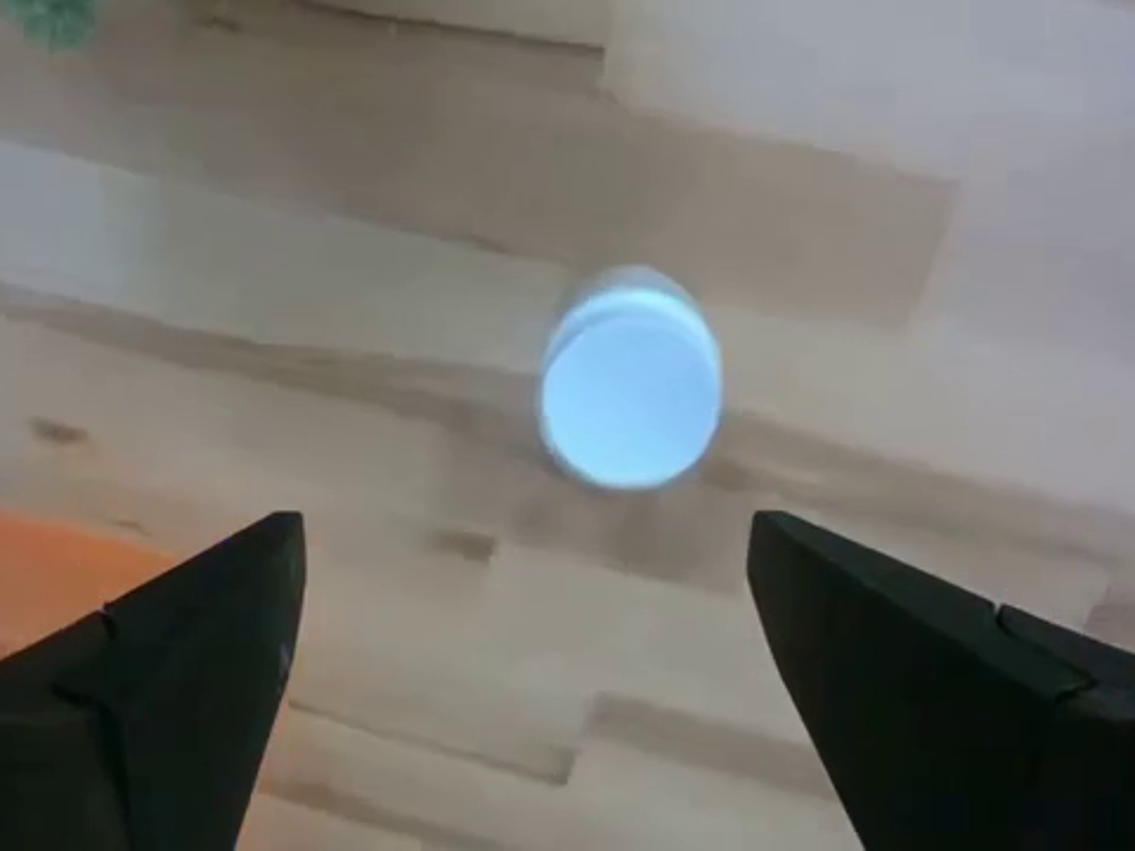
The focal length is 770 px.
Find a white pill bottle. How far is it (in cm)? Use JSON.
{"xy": [632, 369], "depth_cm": 15.3}
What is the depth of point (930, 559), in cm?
22.2
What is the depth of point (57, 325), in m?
0.25
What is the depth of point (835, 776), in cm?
8.6
